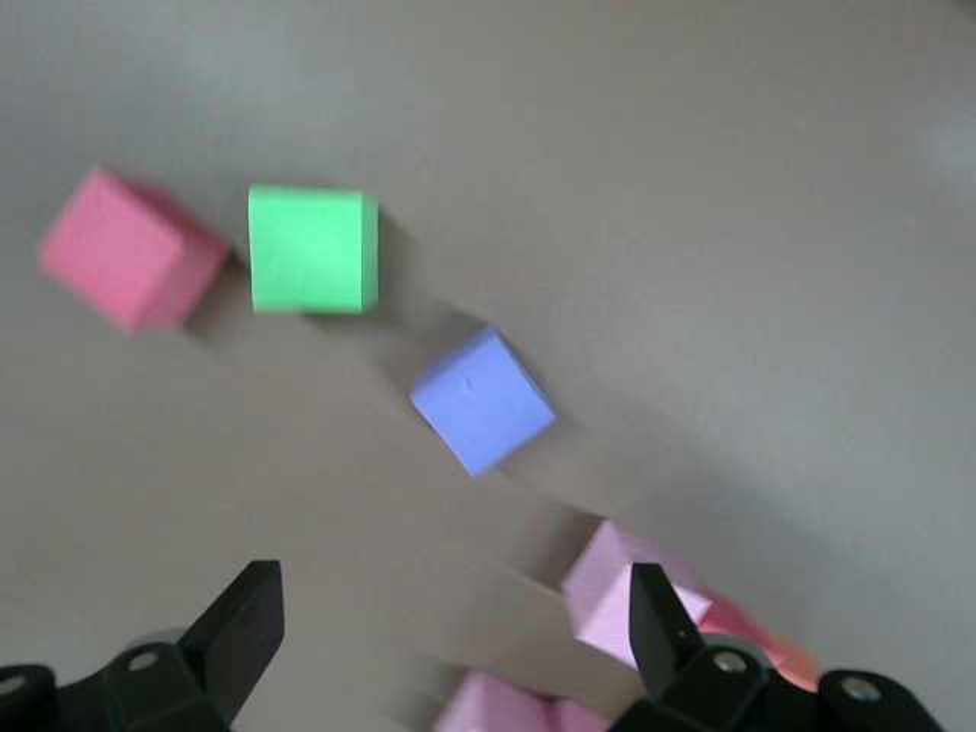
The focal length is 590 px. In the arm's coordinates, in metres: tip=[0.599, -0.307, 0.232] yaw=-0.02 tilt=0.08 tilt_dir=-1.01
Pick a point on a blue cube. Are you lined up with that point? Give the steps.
Blue cube: pixel (479, 400)
Where the gripper would land: (461, 435)
Gap right in the picture ≈ 0.011 m
Gap up in the picture ≈ 0.020 m
Picture right, in the arm's axes = (cos(yaw), sin(yaw)) = (cos(-0.02), sin(-0.02)) = (1.000, -0.020)
Picture up, in the arm's axes = (-sin(yaw), cos(yaw)) = (0.020, 1.000)
Move = gap right * picture right + gap up * picture up = 0.011 * (1.000, -0.020) + 0.020 * (0.020, 1.000) = (0.011, 0.020) m
Target = tip + move = (0.599, -0.307) + (0.011, 0.020) = (0.610, -0.287) m
Distance to move = sqrt(0.011^2 + 0.020^2) = 0.023 m
Lined up (within 0.02 m)? 0.023 >= 0.02, so no
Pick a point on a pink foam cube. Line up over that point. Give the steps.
Pink foam cube: pixel (485, 705)
Where the gripper would land: (461, 435)
Gap right in the picture ≈ 0.010 m
Gap up in the picture ≈ -0.200 m
Picture right, in the arm's axes = (cos(yaw), sin(yaw)) = (cos(-0.02), sin(-0.02)) = (1.000, -0.020)
Picture up, in the arm's axes = (-sin(yaw), cos(yaw)) = (0.020, 1.000)
Move = gap right * picture right + gap up * picture up = 0.010 * (1.000, -0.020) + (-0.200) * (0.020, 1.000) = (0.006, -0.200) m
Target = tip + move = (0.599, -0.307) + (0.006, -0.200) = (0.605, -0.507) m
Distance to move = sqrt(0.006^2 + (-0.200)^2) = 0.200 m
Lined up before the move (within 0.02 m)? 0.200 >= 0.02, so no
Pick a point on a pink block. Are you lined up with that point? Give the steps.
Pink block: pixel (124, 244)
Where the gripper would land: (461, 435)
Gap right in the picture ≈ -0.178 m
Gap up in the picture ≈ 0.110 m
Picture right, in the arm's axes = (cos(yaw), sin(yaw)) = (cos(-0.02), sin(-0.02)) = (1.000, -0.020)
Picture up, in the arm's axes = (-sin(yaw), cos(yaw)) = (0.020, 1.000)
Move = gap right * picture right + gap up * picture up = -0.178 * (1.000, -0.020) + 0.110 * (0.020, 1.000) = (-0.176, 0.114) m
Target = tip + move = (0.599, -0.307) + (-0.176, 0.114) = (0.423, -0.193) m
Distance to move = sqrt((-0.176)^2 + 0.114^2) = 0.210 m
Lined up (within 0.02 m)? 0.210 >= 0.02, so no
